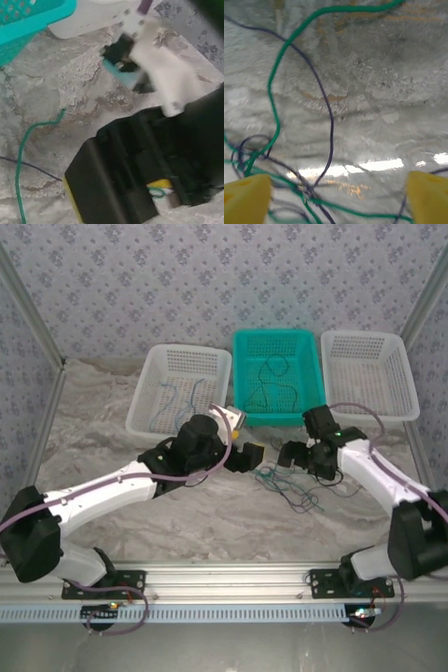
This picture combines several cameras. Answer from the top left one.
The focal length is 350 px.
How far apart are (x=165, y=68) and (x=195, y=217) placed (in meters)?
0.22

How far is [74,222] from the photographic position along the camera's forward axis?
326 mm

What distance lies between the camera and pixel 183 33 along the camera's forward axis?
67.1cm

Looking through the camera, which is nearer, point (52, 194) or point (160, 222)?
point (52, 194)

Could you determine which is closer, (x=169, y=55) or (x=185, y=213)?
(x=169, y=55)

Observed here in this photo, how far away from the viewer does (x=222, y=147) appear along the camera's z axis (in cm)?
20.5

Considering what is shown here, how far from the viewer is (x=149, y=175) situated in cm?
21.1

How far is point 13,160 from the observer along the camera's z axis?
1.090 feet

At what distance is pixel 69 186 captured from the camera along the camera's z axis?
24.0cm

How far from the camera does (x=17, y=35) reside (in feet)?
0.93

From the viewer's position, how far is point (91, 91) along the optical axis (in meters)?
0.43

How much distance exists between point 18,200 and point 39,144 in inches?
2.60

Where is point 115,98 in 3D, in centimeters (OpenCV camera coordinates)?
(0.3, -1.7, 44.5)

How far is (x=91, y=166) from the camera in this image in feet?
0.73

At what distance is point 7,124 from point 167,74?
18.5 centimetres

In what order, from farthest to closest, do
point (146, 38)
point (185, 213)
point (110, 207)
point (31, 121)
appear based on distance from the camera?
1. point (185, 213)
2. point (31, 121)
3. point (146, 38)
4. point (110, 207)

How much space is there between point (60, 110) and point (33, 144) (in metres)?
0.06

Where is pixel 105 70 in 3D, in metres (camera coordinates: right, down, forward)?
(-0.010, -0.054, 0.467)

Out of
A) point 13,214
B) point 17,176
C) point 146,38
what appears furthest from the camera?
point 17,176

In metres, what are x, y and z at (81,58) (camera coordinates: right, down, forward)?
(-0.041, -0.069, 0.458)

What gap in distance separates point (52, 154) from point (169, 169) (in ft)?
0.57

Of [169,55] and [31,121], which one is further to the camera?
[31,121]
